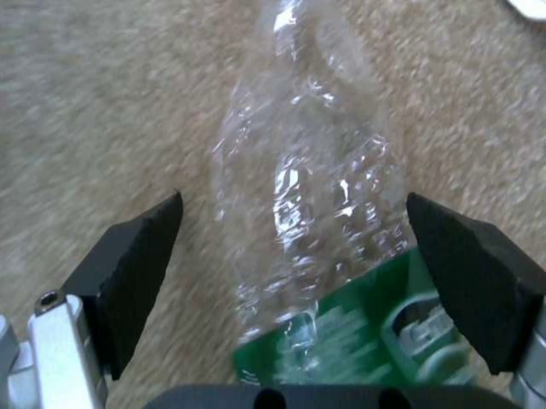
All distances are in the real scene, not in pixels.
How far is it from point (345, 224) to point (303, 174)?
2.5cm

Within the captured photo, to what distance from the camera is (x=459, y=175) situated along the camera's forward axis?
0.421ft

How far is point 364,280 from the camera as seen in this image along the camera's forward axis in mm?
119

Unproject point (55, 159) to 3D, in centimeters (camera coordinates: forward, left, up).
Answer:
(12.0, 9.7, 1.5)

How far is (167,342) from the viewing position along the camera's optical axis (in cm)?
11.5

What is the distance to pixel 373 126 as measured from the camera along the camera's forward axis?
0.13 m

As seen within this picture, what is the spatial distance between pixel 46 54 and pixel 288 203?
4.83 inches

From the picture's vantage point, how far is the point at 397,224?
0.406 feet

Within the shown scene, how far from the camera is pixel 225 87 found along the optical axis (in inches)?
5.10

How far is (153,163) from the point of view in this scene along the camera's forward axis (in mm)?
122

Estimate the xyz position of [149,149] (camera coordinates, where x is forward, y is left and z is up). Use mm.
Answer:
(122, 56, 18)

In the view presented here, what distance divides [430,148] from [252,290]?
0.316 feet

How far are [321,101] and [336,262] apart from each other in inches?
2.19

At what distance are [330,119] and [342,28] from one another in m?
0.04

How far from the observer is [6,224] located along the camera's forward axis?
116mm

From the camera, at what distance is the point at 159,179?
122 millimetres

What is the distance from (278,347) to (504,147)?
0.423ft

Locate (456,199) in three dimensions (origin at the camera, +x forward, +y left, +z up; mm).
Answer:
(127, -84, 2)
